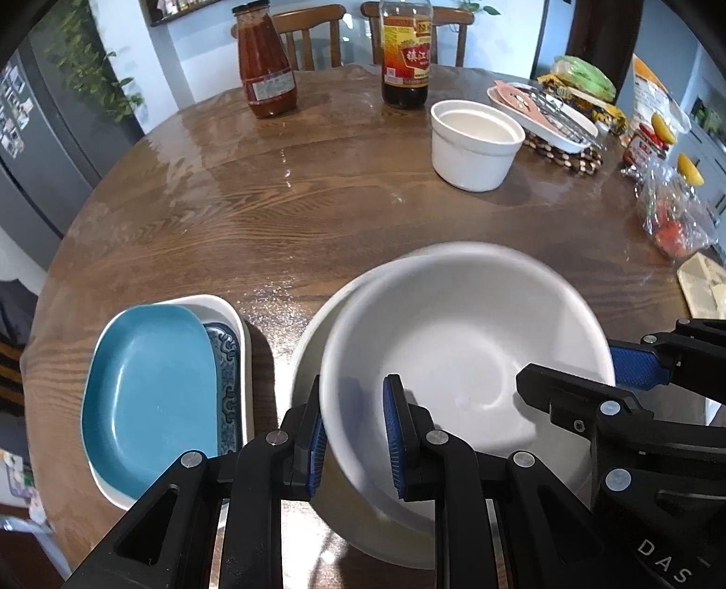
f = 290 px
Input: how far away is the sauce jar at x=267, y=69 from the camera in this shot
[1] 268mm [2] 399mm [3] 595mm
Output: [1] 268mm
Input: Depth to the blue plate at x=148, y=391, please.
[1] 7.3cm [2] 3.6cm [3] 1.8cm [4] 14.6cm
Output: [4] 14.6cm
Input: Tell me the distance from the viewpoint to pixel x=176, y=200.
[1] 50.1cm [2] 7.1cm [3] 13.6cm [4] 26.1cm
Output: [4] 26.1cm
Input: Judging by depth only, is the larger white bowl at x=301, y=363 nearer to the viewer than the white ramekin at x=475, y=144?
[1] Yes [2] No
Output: [1] Yes
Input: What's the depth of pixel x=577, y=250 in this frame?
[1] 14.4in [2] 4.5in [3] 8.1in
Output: [3] 8.1in
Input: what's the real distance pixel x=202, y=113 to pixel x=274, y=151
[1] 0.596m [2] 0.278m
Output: [2] 0.278m
